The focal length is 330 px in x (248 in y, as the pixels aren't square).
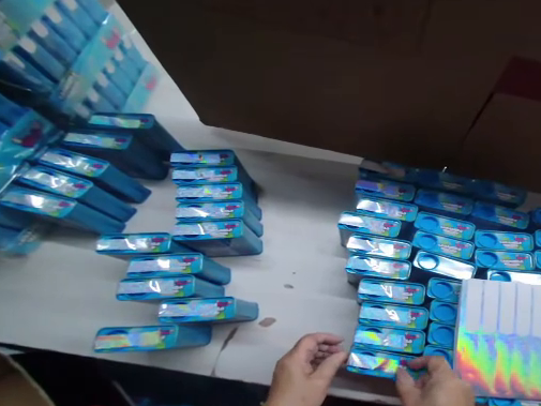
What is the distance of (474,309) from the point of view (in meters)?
0.31

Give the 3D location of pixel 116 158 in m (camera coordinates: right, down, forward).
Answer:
(-0.196, -0.073, 0.598)

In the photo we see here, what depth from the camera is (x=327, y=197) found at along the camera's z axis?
57.9 cm

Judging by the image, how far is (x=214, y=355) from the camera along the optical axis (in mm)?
466

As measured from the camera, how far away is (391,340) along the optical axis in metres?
0.33

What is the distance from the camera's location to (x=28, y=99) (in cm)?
55.0

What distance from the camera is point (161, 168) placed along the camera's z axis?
0.63 m

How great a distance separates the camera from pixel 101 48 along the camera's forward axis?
24.78 inches

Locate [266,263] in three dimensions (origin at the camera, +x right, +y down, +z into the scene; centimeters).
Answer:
(-0.4, 12.4, 52.9)

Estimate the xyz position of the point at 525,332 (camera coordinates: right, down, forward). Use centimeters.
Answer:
(27.8, 19.1, 28.4)

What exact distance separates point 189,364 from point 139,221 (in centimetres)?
28.8

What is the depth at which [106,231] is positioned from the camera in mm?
580

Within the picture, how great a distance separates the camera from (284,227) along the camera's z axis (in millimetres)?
558
